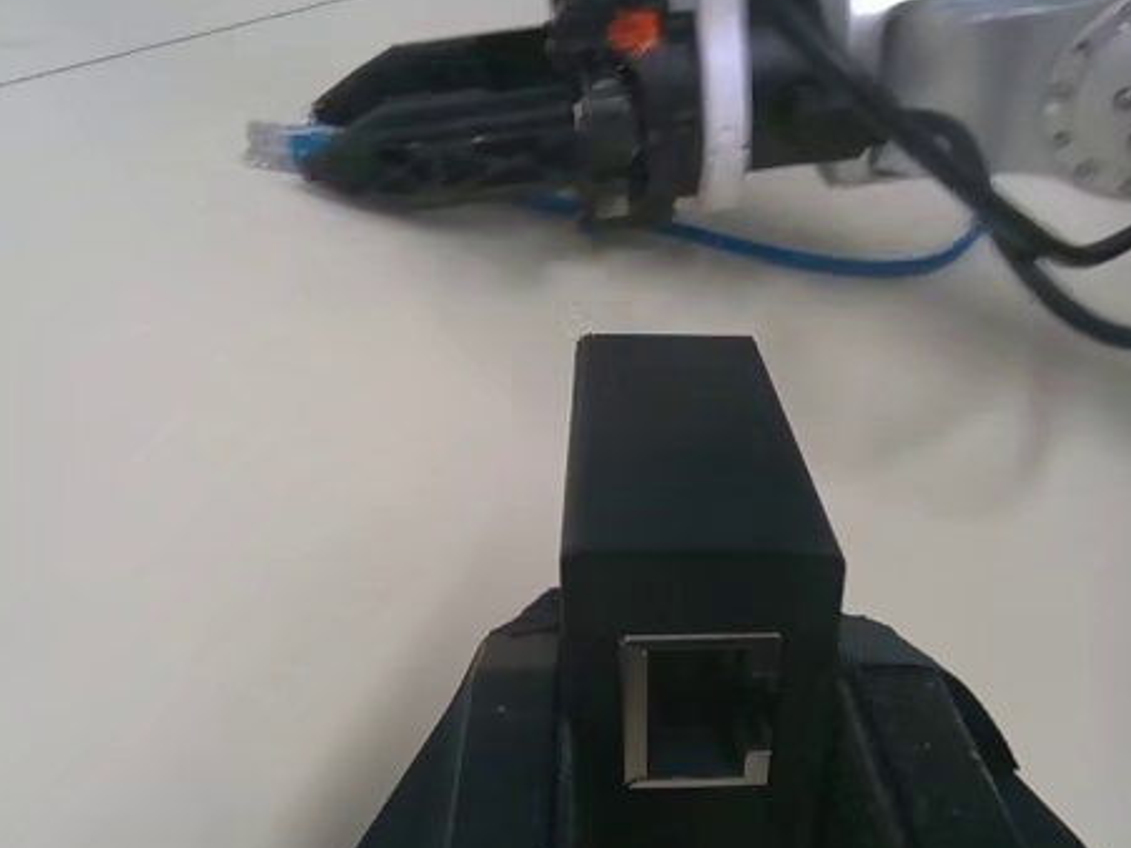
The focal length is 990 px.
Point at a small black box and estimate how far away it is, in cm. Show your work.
Location: (700, 548)
Opposite edges: (564, 699), (827, 704)
Span in the image = √((827 − 564)² + (704 − 699)²) = 263 px
True span ≈ 1.9 cm
Distance from the camera = focal length × true span / span in the image = 990 × 1.9 / 263 = 7.2 cm
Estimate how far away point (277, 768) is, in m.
0.151
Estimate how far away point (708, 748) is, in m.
0.074
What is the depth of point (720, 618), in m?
0.071
